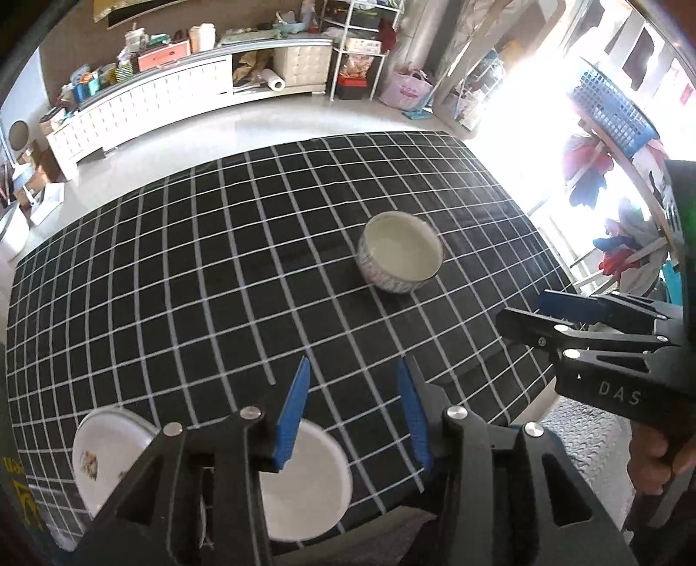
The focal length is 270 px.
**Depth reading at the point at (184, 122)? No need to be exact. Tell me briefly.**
Along the camera's viewing axis, the point at (184, 122) is 104cm out.

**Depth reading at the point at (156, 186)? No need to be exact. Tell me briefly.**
Along the camera's viewing axis, the point at (156, 186) is 35cm out.

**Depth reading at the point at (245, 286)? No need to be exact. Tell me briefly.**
Along the camera's viewing axis, the point at (245, 286) is 31cm out.

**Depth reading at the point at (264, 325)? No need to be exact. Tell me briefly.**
Along the camera's viewing axis, the point at (264, 325) is 30cm out.

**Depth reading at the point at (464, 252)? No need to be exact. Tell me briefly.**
Along the camera's viewing axis, the point at (464, 252) is 41cm out.

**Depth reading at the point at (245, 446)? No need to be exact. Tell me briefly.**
Along the camera's viewing axis, the point at (245, 446) is 6cm out.

